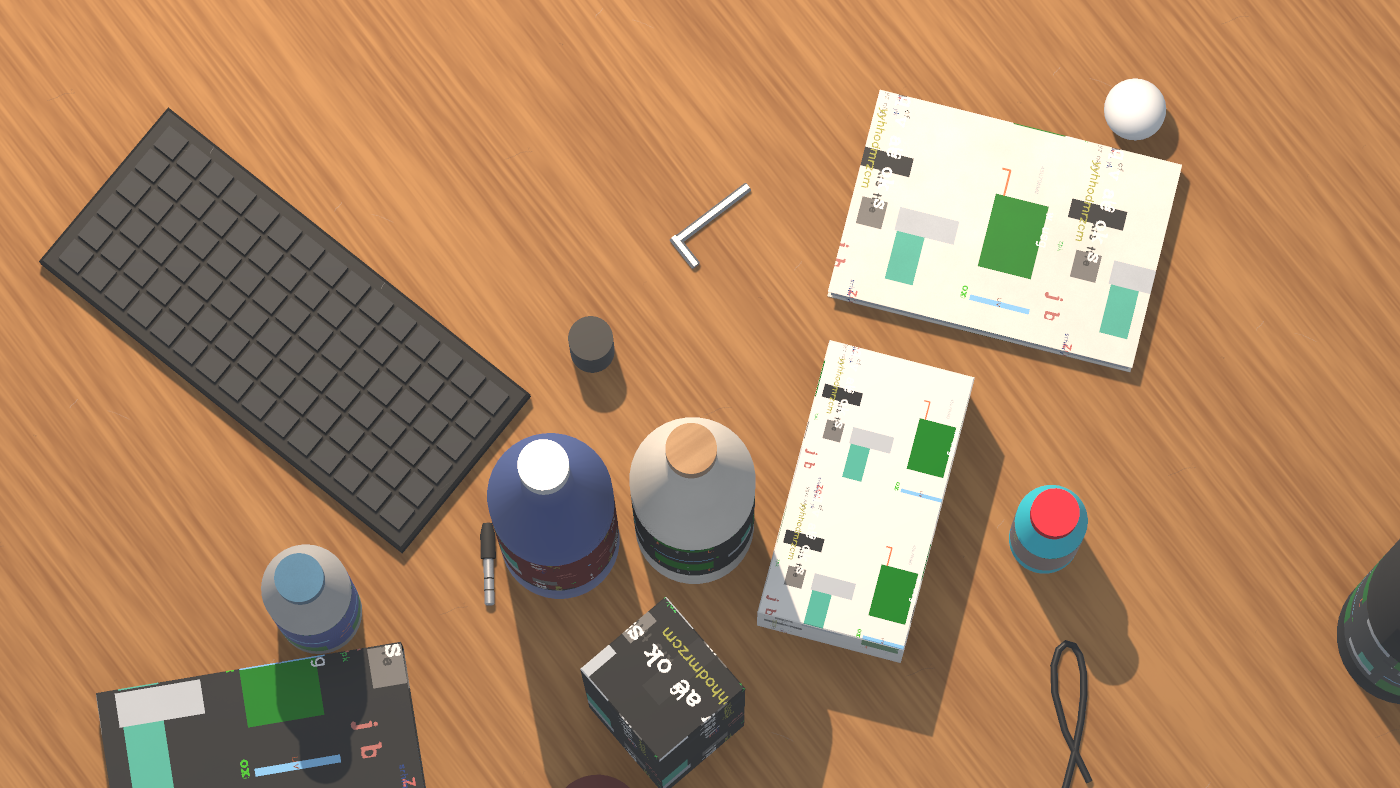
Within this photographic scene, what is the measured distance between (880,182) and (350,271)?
0.345 m

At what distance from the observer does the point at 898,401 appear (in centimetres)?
316.8

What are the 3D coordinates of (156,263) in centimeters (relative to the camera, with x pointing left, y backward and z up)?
(34.9, -323.8, 8.4)

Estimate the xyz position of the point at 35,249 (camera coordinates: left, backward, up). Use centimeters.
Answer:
(42.8, -325.5, 9.3)

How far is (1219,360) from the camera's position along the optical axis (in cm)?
323.8

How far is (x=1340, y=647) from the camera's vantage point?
319.5 centimetres

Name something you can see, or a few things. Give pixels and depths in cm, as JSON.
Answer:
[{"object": "cylinder", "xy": [591, 344], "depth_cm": 319.7}, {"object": "bottle", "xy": [693, 499], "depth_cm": 299.2}]

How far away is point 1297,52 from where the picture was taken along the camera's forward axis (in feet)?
10.738

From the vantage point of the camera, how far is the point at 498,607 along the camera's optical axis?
10.541 ft

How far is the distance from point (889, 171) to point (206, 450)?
47.3 cm

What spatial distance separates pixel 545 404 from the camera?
3.235 m

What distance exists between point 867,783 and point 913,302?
30.9 cm

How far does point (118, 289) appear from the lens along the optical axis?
10.606 ft

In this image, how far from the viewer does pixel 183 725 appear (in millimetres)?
3172

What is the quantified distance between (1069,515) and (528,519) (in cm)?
34.7
